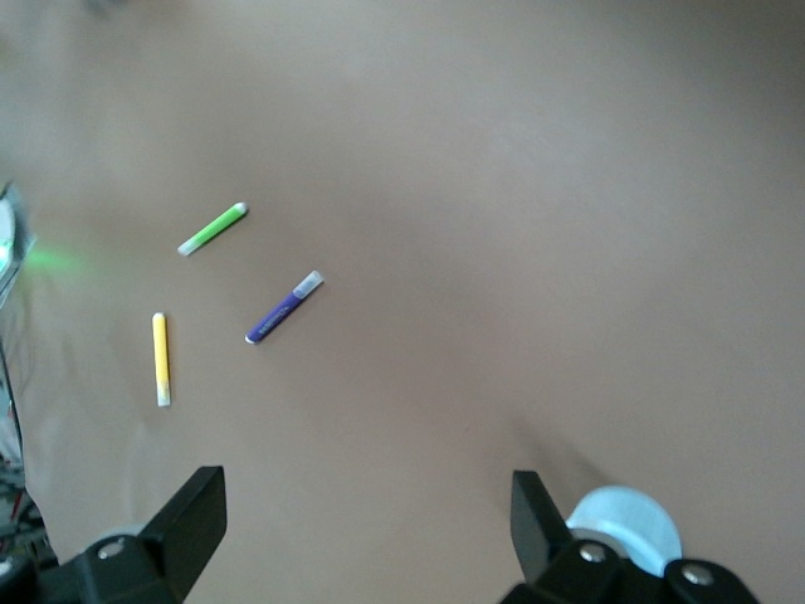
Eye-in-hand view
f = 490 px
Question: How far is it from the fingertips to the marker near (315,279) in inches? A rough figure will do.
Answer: 16

